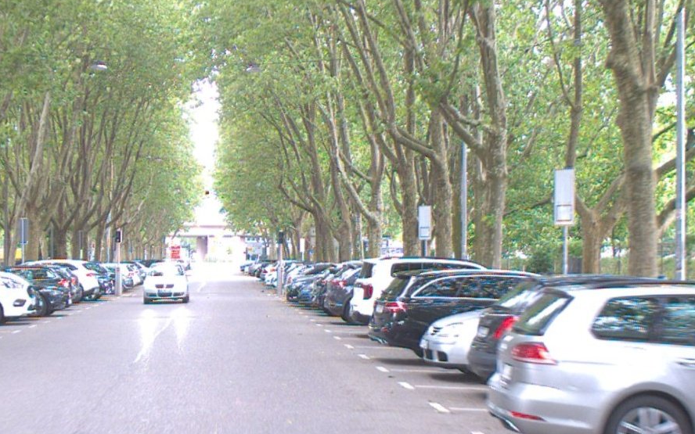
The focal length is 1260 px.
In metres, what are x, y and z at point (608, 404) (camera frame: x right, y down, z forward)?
(1.94, 1.34, 9.56)

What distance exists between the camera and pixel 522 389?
9839 millimetres

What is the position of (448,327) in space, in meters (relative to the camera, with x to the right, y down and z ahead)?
(1.39, 1.45, 17.52)

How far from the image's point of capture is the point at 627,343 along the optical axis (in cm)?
967

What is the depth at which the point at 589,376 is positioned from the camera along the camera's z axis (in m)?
9.63

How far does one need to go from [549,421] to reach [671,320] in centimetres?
121

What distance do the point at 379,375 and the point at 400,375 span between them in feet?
1.13

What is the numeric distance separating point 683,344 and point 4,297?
24.1 m

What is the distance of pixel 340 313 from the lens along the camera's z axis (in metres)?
32.2

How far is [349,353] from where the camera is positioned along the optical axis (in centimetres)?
2173

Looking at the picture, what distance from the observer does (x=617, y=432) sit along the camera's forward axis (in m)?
9.56

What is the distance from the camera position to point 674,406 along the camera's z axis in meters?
9.58

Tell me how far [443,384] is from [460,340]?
0.84 meters

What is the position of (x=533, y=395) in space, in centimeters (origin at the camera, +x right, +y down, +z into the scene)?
(140, 129, 967)

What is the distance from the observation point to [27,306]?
3126 cm

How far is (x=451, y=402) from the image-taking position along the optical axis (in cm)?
1447
